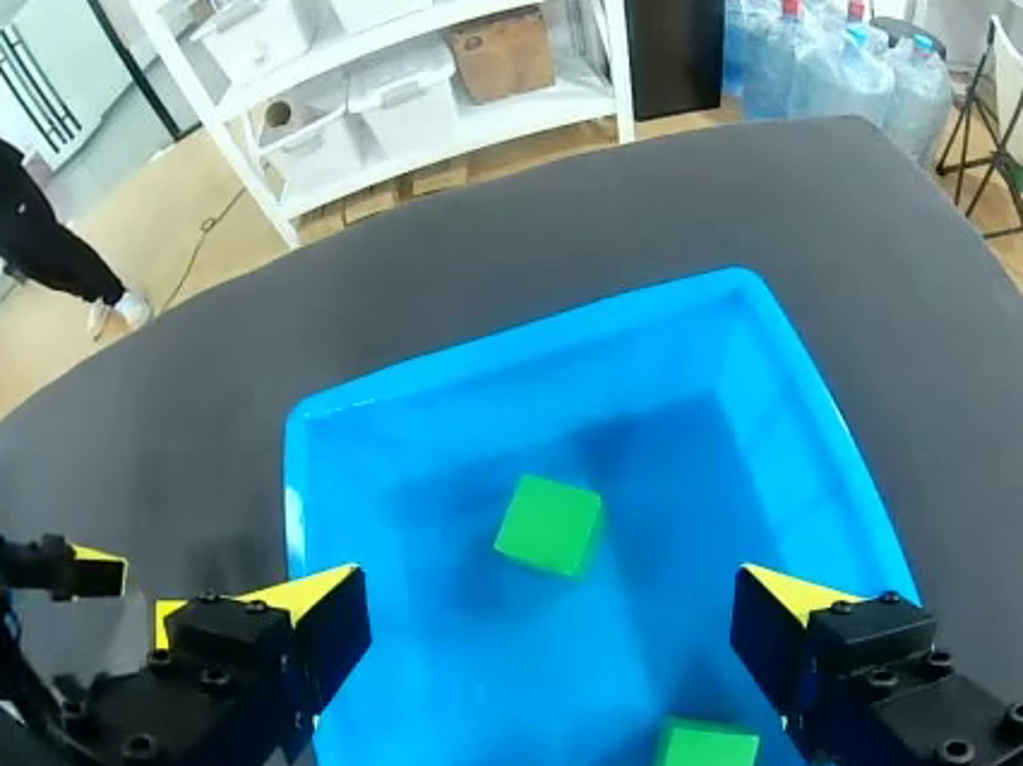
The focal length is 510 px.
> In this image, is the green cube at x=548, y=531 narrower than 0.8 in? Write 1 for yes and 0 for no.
0
